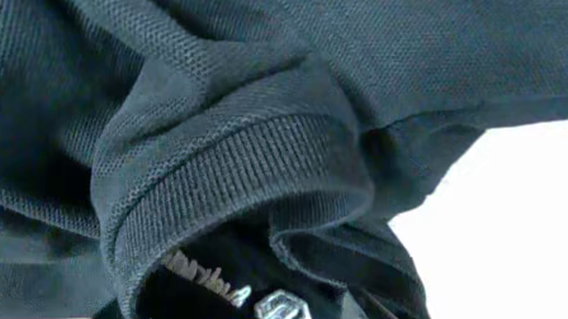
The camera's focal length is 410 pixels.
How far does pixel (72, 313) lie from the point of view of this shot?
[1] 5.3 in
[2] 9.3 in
1
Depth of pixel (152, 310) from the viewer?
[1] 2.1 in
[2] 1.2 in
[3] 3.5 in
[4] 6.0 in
3
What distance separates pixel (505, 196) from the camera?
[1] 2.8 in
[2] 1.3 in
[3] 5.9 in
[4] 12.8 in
3
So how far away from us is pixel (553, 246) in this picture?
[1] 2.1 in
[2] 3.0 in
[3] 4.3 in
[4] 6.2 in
4
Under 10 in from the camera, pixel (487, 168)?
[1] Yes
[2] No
1
